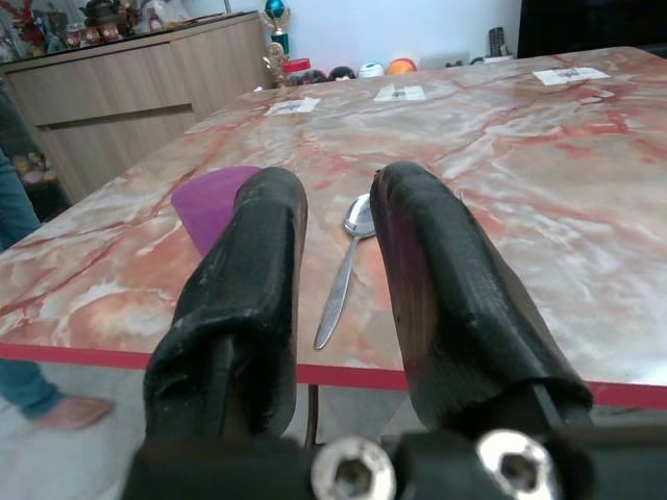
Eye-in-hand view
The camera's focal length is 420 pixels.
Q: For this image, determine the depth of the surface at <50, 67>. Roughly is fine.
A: 111 centimeters.
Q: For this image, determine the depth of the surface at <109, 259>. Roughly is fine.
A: 41 centimeters.
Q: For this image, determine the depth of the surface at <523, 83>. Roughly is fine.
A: 73 centimeters.
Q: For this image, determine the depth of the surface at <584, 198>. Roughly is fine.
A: 37 centimeters.
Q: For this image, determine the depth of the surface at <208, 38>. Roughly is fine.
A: 113 centimeters.
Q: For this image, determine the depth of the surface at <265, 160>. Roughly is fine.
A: 59 centimeters.
